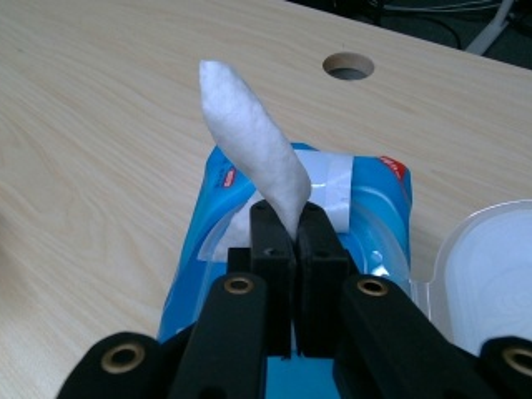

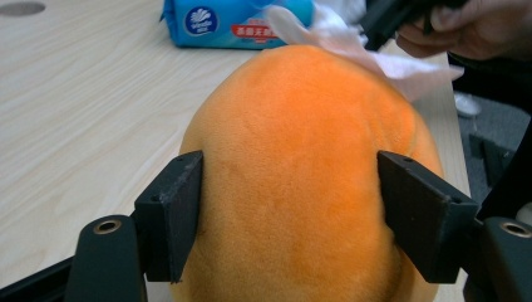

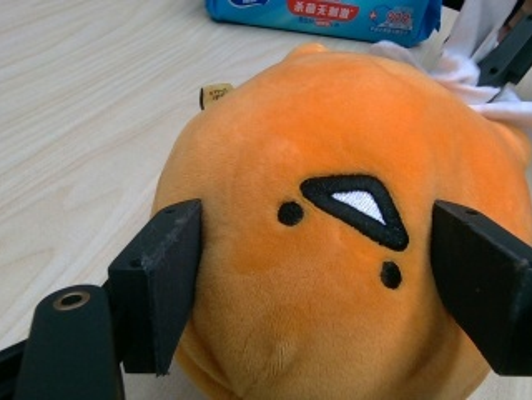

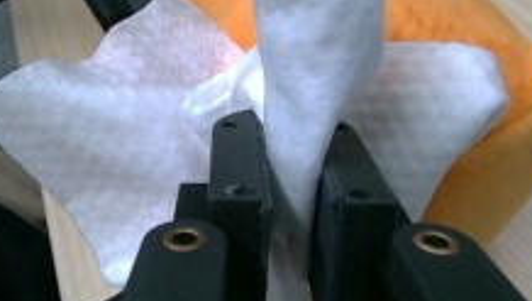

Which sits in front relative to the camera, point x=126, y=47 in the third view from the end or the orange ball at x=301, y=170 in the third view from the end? The orange ball at x=301, y=170 in the third view from the end.
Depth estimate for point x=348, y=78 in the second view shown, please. 10.0 centimetres.
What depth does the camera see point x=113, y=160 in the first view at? 28.7 centimetres.
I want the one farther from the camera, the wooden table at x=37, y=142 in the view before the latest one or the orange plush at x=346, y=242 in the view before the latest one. The wooden table.
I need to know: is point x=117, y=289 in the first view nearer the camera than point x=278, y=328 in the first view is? Nope.
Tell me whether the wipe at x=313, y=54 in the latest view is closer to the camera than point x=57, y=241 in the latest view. Yep.
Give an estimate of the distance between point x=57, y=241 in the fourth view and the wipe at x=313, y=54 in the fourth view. 17.6 centimetres.
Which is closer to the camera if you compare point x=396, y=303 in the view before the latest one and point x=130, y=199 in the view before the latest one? Point x=396, y=303 in the view before the latest one.
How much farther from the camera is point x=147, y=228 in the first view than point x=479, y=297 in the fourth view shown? 18.6 centimetres.
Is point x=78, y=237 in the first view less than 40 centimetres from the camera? Yep.
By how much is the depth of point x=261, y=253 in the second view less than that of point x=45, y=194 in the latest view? 15.7 centimetres.
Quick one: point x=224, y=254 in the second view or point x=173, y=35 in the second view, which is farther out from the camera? Point x=173, y=35 in the second view.
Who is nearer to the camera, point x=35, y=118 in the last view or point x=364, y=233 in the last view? Point x=364, y=233 in the last view.
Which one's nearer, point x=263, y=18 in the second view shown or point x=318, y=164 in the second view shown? Point x=318, y=164 in the second view shown.
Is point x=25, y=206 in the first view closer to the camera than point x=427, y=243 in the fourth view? Nope.
